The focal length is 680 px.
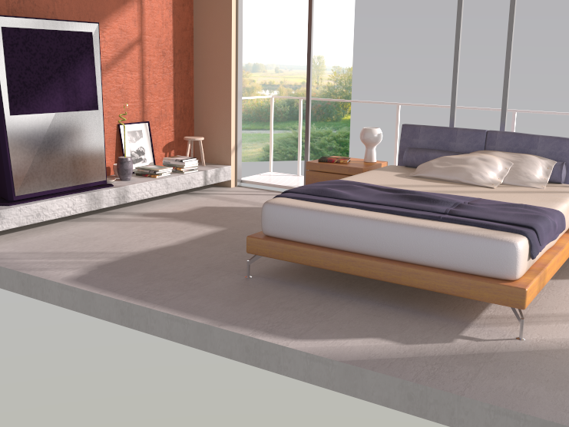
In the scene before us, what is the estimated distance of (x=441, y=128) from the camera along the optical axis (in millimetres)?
6410

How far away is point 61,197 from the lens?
6.22m

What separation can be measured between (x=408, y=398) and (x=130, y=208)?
4390 mm

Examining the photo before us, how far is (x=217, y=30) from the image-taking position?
8003mm

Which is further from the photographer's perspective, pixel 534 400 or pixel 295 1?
pixel 295 1

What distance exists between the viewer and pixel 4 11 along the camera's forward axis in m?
6.08

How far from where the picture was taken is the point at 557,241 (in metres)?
4.89

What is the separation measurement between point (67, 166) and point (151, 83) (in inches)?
72.0

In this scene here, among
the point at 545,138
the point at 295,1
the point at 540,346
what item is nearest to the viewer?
the point at 540,346

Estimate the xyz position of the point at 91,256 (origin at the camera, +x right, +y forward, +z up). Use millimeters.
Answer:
(-1506, 5373, -338)

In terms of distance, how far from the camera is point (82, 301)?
4.66 meters

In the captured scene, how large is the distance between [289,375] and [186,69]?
528cm

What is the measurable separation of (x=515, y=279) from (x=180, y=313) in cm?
202

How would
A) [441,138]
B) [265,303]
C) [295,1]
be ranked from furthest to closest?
[295,1], [441,138], [265,303]

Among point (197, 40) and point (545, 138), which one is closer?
point (545, 138)

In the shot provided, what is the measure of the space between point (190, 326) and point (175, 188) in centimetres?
351

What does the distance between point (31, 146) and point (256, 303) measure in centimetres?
282

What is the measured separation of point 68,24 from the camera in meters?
6.21

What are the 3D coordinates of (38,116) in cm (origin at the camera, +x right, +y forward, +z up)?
(-216, 602, 86)

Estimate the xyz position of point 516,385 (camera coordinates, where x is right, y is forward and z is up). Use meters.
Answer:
(1.14, 3.36, -0.85)

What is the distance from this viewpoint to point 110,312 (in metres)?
4.52

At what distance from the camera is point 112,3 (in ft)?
23.3

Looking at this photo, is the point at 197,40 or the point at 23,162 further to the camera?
the point at 197,40
